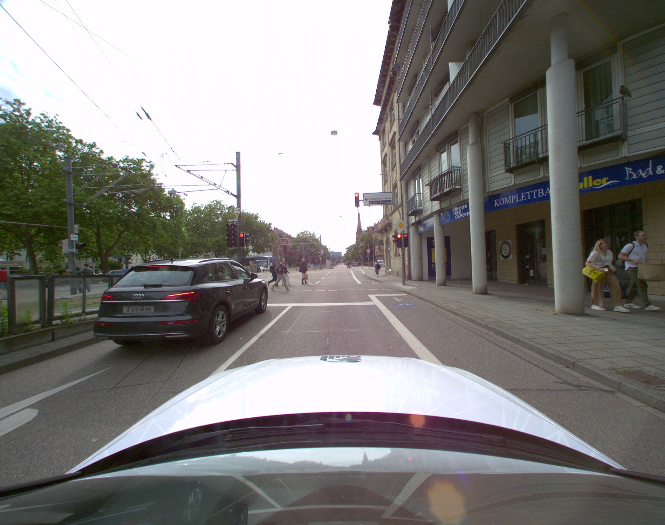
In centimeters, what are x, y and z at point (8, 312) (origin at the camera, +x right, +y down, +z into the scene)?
(-540, 83, 409)

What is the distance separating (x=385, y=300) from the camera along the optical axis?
30.6 feet

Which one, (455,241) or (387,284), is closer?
(387,284)

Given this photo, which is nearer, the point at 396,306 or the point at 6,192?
the point at 396,306

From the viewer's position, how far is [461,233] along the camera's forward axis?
55.8ft

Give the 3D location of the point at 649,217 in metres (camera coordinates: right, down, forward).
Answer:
(8.98, -1.24, 7.16)

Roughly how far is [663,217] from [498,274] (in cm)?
753

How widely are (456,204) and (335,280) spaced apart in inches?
486

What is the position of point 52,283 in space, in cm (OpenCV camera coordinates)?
(-540, 43, 471)

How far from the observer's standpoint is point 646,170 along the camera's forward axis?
6.47 meters

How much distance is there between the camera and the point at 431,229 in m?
16.9

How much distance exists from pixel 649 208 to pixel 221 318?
11.7 m

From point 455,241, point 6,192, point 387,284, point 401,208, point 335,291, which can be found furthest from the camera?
point 6,192

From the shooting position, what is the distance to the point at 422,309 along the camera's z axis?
24.5ft

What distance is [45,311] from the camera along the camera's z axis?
4549mm

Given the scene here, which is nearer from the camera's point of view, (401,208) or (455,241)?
(455,241)

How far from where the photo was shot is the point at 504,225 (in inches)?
530

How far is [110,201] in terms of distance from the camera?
95.6 feet

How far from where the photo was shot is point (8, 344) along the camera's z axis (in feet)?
12.8

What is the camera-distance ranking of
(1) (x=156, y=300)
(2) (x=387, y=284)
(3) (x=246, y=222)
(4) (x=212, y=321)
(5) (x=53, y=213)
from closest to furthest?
(1) (x=156, y=300) < (4) (x=212, y=321) < (2) (x=387, y=284) < (5) (x=53, y=213) < (3) (x=246, y=222)

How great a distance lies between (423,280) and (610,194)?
9698mm

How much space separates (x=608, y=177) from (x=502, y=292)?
4533 mm

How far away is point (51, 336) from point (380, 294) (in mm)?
9569
